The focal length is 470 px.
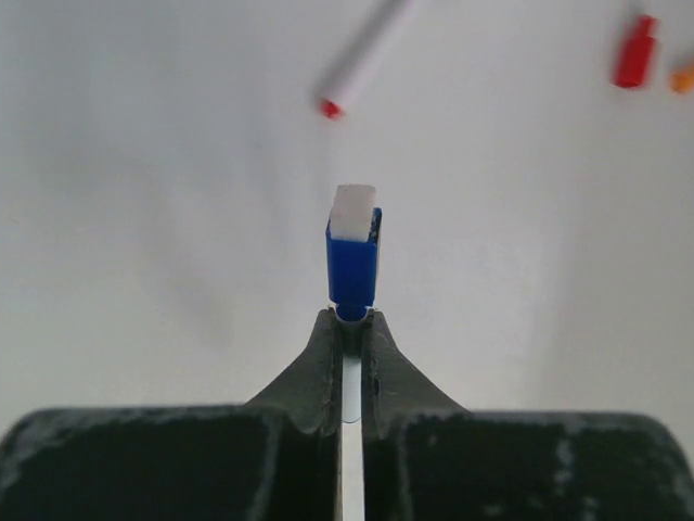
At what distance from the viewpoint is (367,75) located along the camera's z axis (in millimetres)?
210

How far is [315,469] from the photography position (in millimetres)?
51

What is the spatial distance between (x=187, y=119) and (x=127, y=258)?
2.52 inches

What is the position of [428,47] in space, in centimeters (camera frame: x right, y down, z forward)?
(3.8, -9.8, 21.4)

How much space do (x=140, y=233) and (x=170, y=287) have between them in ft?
0.086

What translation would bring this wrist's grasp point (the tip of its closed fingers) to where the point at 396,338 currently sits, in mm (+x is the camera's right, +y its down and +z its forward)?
(23, 21, 89)

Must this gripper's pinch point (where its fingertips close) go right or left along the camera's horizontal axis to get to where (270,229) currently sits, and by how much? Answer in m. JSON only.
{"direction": "left", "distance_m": 0.037}

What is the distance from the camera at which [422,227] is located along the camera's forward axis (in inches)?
9.06

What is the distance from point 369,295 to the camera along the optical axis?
11.7 cm

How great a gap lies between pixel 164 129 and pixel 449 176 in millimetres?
131

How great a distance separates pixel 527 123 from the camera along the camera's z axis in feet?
0.765

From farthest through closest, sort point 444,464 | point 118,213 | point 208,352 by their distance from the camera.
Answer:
point 208,352, point 118,213, point 444,464

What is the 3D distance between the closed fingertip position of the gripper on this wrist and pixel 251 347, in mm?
89

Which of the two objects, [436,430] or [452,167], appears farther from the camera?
[452,167]

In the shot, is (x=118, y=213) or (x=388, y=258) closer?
(x=118, y=213)

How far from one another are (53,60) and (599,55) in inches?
9.87

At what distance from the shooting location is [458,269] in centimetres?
23.9

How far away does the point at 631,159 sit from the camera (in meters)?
0.252

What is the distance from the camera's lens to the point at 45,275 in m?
0.194

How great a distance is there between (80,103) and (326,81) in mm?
100

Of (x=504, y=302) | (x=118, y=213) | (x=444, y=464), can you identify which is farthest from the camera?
(x=504, y=302)

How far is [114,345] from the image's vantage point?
20.6cm

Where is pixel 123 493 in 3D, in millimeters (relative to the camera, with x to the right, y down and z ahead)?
(-15, 15, 31)

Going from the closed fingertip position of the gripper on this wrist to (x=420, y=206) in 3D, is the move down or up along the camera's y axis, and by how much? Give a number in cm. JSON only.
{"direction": "up", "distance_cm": 4.5}

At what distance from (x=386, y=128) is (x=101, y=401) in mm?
178

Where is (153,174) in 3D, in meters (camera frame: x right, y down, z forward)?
(-0.081, -0.036, 0.197)

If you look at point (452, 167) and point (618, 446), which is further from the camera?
point (452, 167)
